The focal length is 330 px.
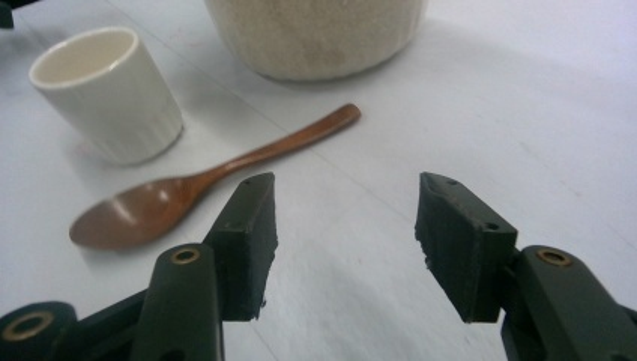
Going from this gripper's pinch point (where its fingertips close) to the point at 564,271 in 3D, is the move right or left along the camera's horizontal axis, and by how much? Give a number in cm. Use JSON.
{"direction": "right", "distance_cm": 3.8}

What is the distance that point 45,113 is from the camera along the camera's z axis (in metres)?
0.278

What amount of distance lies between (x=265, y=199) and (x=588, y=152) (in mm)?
197

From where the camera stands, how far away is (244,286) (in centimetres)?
7.4

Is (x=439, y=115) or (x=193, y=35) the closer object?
(x=439, y=115)

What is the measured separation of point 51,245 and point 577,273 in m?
0.246

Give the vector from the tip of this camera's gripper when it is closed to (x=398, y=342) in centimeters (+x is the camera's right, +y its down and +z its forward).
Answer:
(2.6, 6.3, 2.7)

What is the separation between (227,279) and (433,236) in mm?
54

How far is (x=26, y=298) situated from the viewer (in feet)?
0.570

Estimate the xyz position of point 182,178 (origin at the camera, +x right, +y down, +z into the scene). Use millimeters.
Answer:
(-85, -1, 206)

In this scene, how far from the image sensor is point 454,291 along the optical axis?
0.261 feet

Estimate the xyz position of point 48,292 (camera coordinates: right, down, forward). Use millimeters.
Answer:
(-144, 60, 174)

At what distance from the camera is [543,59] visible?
9.44 inches

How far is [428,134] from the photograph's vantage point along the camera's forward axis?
0.209 metres

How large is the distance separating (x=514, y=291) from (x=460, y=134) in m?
0.156

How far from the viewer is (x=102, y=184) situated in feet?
0.717

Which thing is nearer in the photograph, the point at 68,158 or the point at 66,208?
the point at 66,208

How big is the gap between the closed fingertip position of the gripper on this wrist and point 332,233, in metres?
0.066

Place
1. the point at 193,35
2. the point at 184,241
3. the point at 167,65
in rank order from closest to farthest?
the point at 184,241, the point at 167,65, the point at 193,35

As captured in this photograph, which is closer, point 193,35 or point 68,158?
point 68,158

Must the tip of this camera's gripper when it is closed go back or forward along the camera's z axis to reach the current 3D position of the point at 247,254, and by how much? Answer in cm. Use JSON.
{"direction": "back", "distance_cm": 4.0}

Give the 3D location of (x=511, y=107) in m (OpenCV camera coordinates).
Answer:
(0.128, -0.048, 0.214)

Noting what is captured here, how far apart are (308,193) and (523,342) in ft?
0.458

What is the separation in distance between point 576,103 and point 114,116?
0.944 ft

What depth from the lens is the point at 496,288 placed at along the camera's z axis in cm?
7.2

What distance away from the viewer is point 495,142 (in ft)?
0.652

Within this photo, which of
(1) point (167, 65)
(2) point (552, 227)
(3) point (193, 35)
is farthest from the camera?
(3) point (193, 35)
